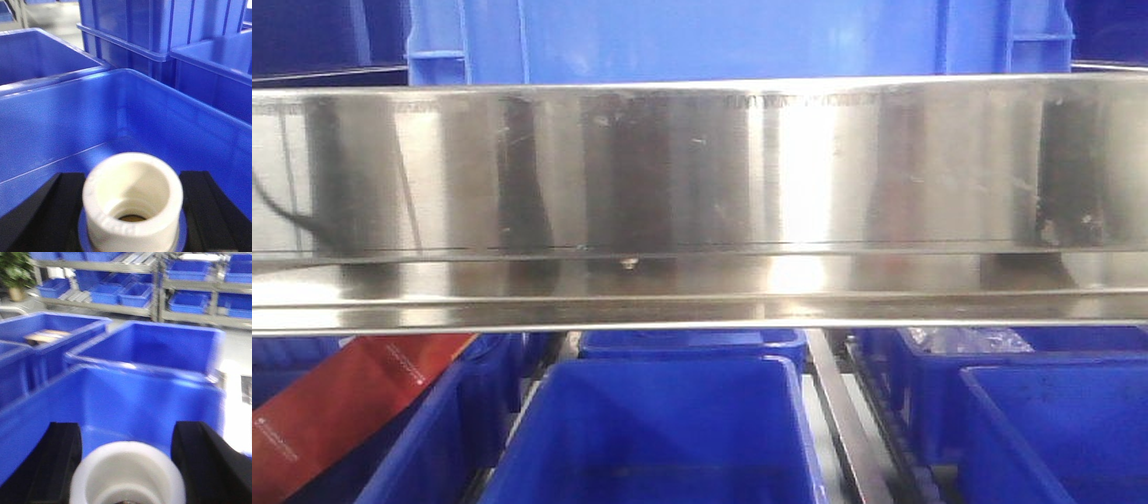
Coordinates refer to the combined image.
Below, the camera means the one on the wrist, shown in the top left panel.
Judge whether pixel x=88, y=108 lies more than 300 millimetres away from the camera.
yes
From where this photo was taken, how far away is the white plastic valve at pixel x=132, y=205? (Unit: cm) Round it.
11 centimetres
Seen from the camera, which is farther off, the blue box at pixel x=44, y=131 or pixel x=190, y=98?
the blue box at pixel x=44, y=131
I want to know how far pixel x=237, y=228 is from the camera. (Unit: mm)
76 millimetres
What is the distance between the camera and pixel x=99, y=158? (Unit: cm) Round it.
53 centimetres
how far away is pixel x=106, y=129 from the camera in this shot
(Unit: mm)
557 millimetres
